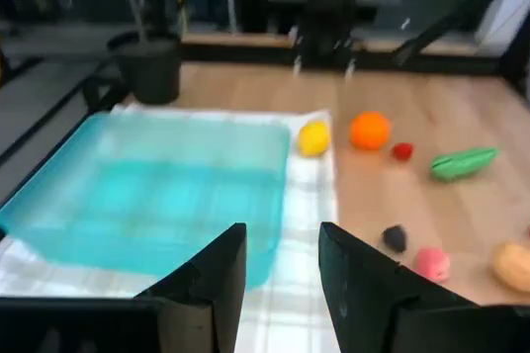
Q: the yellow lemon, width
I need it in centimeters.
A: 4.2 centimeters.
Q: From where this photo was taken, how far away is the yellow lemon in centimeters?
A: 42.6 centimeters.
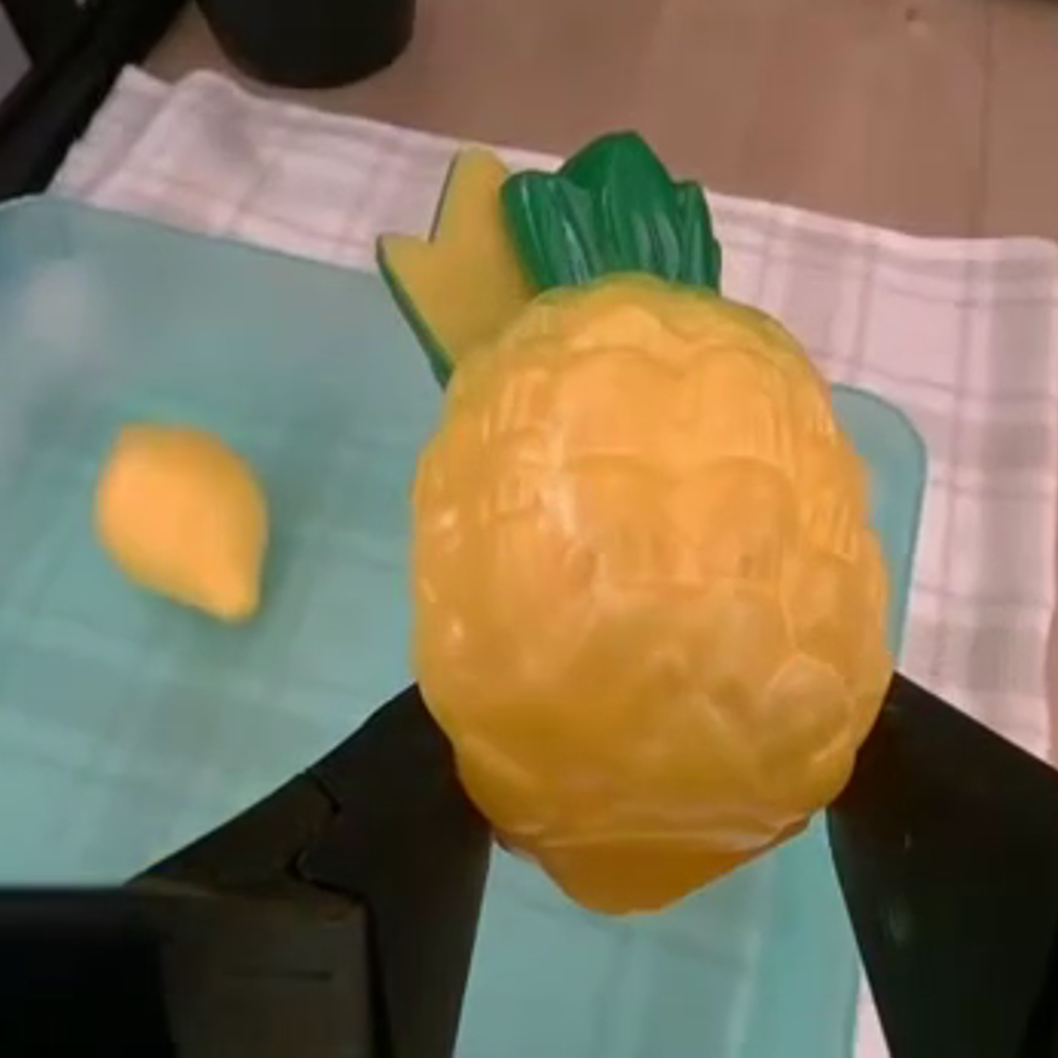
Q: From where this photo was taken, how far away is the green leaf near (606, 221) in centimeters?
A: 9.0 centimeters.
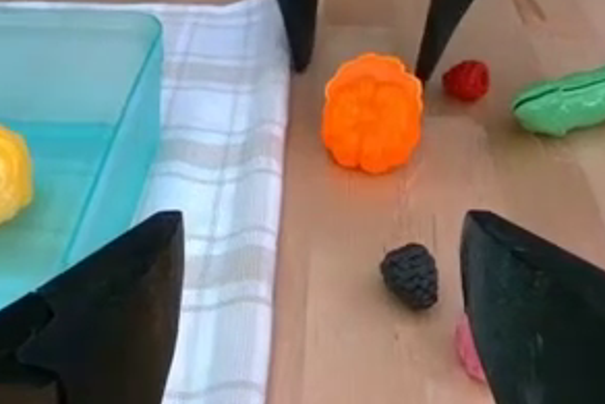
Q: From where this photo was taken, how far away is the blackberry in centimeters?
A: 27.6 centimeters.
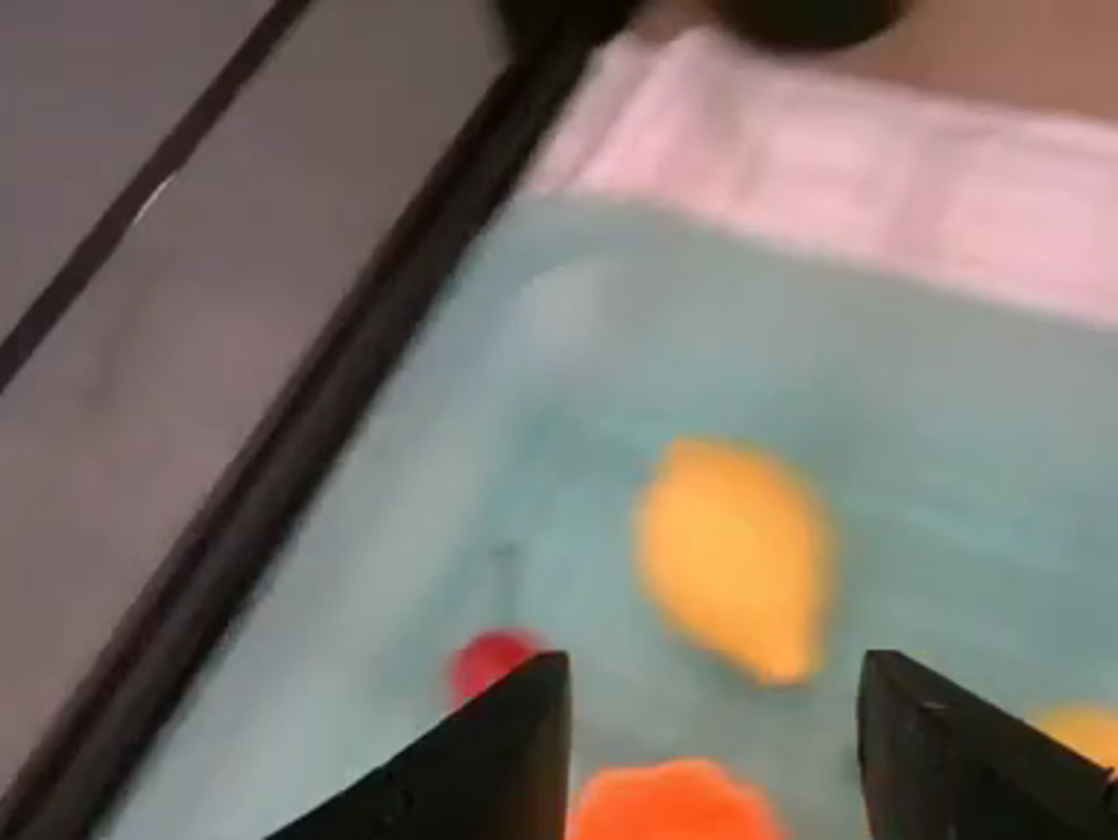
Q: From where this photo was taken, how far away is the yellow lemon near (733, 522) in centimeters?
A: 20.8 centimeters.
